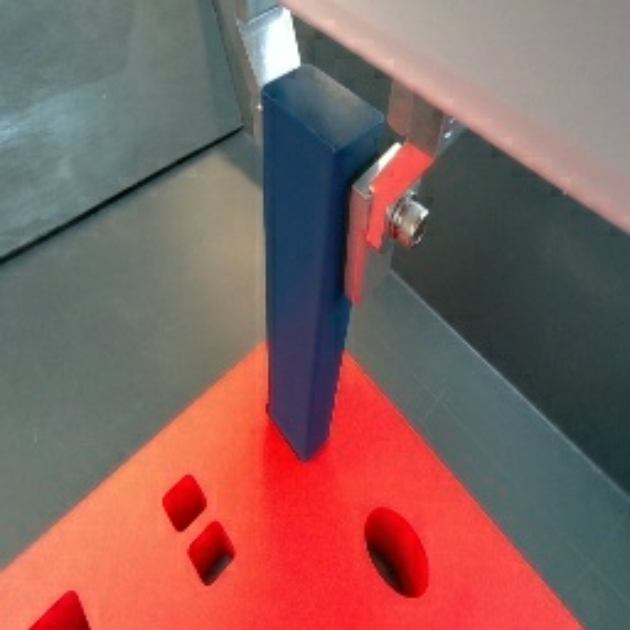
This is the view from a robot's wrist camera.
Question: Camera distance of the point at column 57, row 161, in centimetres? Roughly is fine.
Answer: 35

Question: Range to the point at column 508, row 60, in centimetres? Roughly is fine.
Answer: 6

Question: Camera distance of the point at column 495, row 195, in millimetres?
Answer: 282

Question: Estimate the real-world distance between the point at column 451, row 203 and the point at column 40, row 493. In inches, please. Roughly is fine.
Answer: 13

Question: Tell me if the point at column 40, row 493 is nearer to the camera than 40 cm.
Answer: Yes

